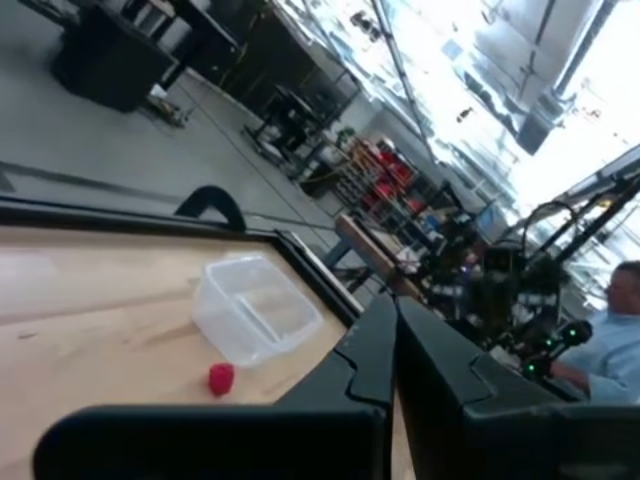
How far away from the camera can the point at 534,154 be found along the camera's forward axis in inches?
168.17

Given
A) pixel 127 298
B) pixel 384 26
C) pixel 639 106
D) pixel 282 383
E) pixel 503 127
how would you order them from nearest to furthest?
pixel 127 298 → pixel 282 383 → pixel 639 106 → pixel 503 127 → pixel 384 26

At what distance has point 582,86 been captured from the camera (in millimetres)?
3338

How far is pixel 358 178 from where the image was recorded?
16.815 ft

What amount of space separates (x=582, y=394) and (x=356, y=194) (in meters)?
3.832

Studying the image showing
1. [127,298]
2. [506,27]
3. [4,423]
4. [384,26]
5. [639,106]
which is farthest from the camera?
[384,26]

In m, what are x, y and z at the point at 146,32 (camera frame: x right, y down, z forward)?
(-1.483, -1.784, 3.864)

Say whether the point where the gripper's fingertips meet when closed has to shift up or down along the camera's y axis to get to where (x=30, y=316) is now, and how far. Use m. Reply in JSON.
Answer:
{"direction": "down", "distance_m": 0.033}

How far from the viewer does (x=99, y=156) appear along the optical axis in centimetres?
286.4

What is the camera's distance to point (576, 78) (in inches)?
130.78

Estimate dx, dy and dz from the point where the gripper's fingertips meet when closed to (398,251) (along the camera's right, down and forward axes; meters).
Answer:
(0.387, 0.039, 2.106)

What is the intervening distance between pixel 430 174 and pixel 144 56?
9.786 feet

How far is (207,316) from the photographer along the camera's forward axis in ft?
1.449

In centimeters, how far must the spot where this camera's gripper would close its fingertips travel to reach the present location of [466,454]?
5.1

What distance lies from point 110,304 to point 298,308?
0.289m

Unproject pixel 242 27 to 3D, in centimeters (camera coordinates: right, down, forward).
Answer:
(-85.6, -237.3, 492.0)

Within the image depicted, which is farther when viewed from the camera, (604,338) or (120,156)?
(120,156)

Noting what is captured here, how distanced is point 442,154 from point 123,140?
3.163 metres

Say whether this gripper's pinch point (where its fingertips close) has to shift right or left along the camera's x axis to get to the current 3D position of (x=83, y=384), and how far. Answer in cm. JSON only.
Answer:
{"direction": "left", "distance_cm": 17.7}

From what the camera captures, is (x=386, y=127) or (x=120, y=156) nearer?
(x=120, y=156)

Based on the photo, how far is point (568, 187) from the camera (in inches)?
158.77

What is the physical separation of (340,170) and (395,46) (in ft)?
5.025

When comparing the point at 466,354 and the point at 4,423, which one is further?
the point at 4,423

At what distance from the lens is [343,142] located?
17.011ft

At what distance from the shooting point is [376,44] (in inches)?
194.20

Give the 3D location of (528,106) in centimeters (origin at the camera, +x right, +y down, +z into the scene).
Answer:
(203.7, -130.9, 402.7)

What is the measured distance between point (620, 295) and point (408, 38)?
3.923m
